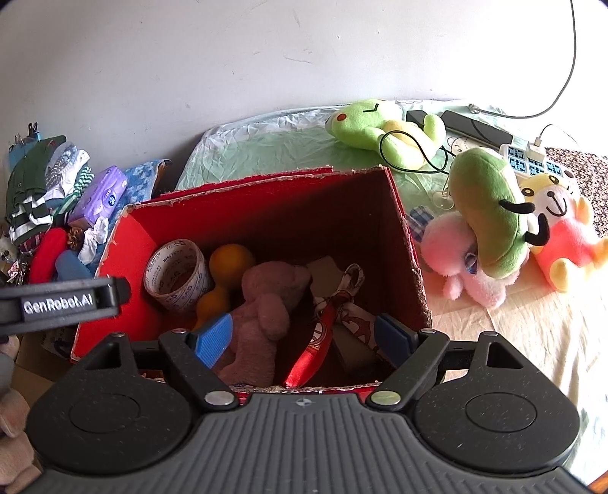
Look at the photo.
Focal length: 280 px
[request] Find the distance between pixel (x=181, y=151) and the camera.
[1] 70.7 cm [2] 32.3 cm [3] 154.7 cm
[reply] 1
[request] Order pixel (x=182, y=323) and pixel (x=114, y=95) by distance to the camera: which is closest?
[1] pixel (x=182, y=323) [2] pixel (x=114, y=95)
[reply] 1
[request] So is pixel (x=454, y=143) further from the camera than 30 cm, would you say?
[1] Yes [2] No
[reply] 1
[request] Find the distance between pixel (x=448, y=165) and pixel (x=203, y=352).
[1] 72.2 cm [2] 47.7 cm
[reply] 2
[request] Between pixel (x=182, y=323) and pixel (x=454, y=143), what's the distance?
[1] 55.6 cm [2] 38.6 cm
[reply] 1
